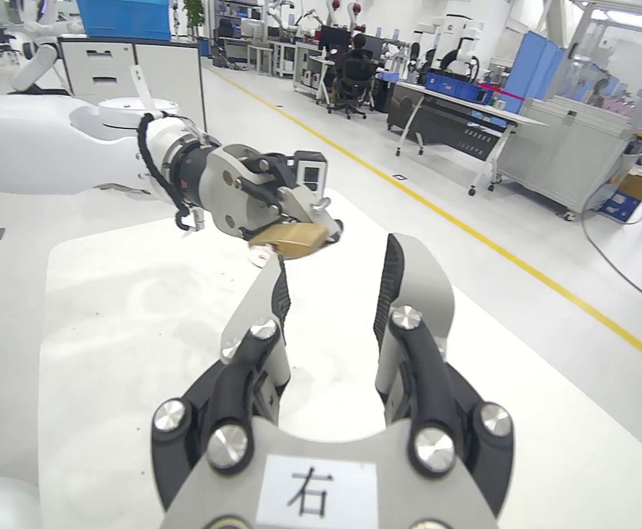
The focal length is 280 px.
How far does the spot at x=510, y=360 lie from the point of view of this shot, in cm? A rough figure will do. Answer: about 39cm
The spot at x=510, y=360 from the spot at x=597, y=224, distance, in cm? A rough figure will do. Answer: about 337cm
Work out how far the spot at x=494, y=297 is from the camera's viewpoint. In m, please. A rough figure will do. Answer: about 1.62m
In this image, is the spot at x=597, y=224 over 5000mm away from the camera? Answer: no
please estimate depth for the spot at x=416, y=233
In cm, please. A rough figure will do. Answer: about 209cm
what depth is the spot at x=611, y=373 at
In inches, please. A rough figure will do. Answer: about 50in
